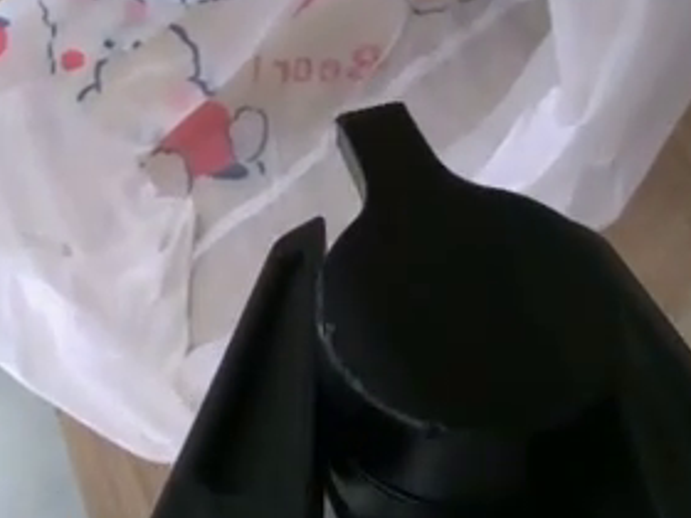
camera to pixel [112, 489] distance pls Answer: About 0.350 m from the camera.
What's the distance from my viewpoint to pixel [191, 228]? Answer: Depth: 0.382 m.
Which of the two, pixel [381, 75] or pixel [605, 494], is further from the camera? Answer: Pixel [381, 75] is more distant.
